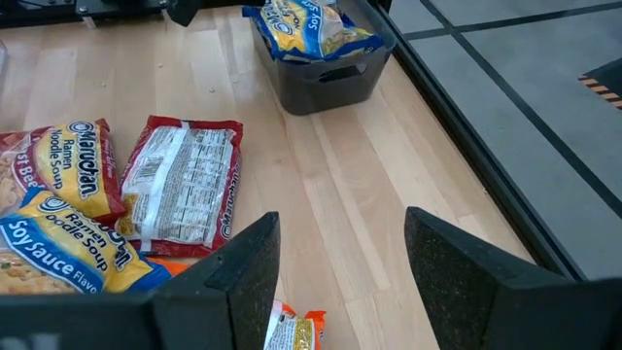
To be level with the red packet, the gripper must still advance 17.8 centimetres.
The forward distance from the fingertips along the approach axis to the small dark bin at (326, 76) is 26.1 centimetres.
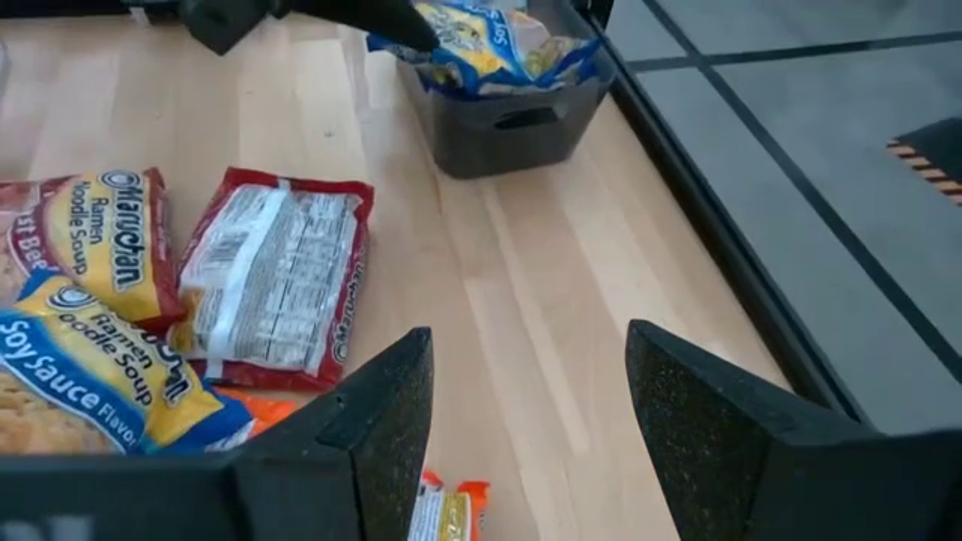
To be level with the red packet, the gripper must still advance 17.3 centimetres.
The forward distance from the fingertips along the approach axis to the small dark bin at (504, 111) is 25.6 centimetres.
